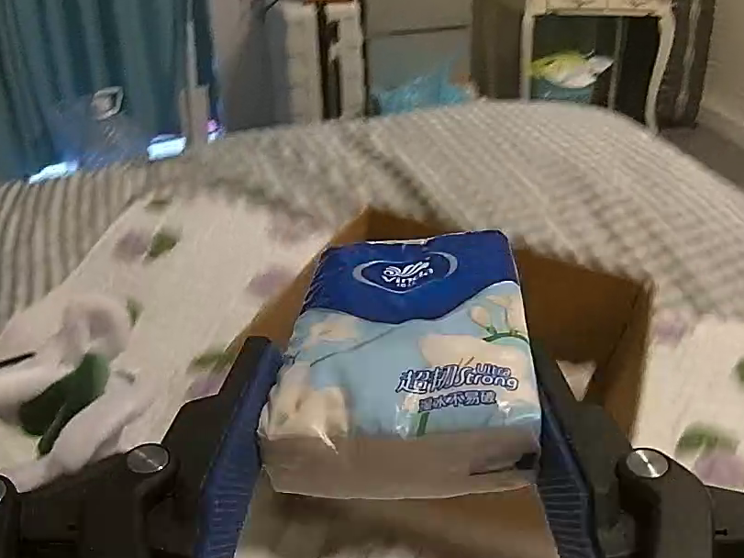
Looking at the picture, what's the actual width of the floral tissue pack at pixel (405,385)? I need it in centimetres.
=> 4.8
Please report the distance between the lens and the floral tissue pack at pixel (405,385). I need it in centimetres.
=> 9.8
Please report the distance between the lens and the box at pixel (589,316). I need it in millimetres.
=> 392
